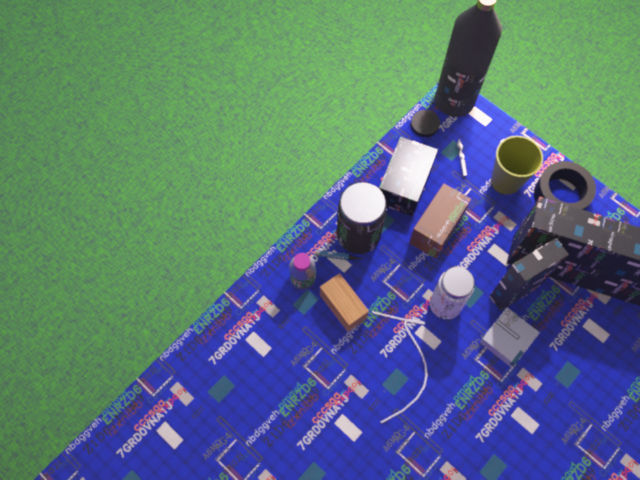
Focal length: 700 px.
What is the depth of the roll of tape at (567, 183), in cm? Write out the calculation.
Actual size ≈ 11.2 cm
Edges: (538, 179), (595, 188)
Size in pixels = √((595 − 538)² + (188 − 179)²) = 58 px
Depth = focal length × actual size / size in pixels = 700 × 11.2 / 58 = 135.2 cm
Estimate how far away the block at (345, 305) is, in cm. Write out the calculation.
Actual size ≈ 9.5 cm
Edges: (328, 281), (359, 323)
Size in pixels = √((359 − 328)² + (323 − 281)²) = 52 px
Depth = focal length × actual size / size in pixels = 700 × 9.5 / 52 = 127.9 cm
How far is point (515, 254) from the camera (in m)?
1.314
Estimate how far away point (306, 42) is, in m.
2.407
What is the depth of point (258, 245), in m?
2.124
